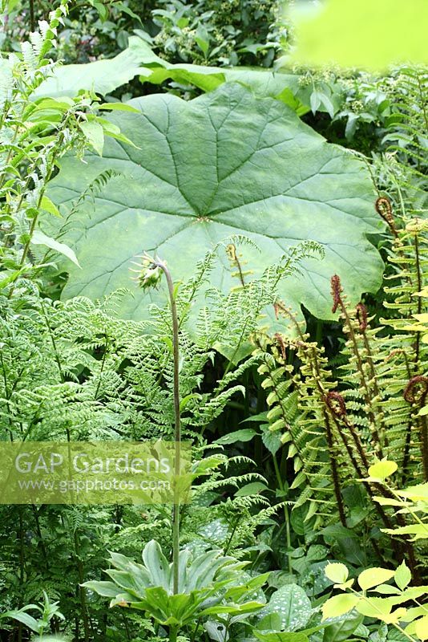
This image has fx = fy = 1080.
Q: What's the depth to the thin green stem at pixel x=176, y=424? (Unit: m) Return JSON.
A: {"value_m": 1.72}
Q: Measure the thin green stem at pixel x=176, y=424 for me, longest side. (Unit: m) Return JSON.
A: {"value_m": 0.57}
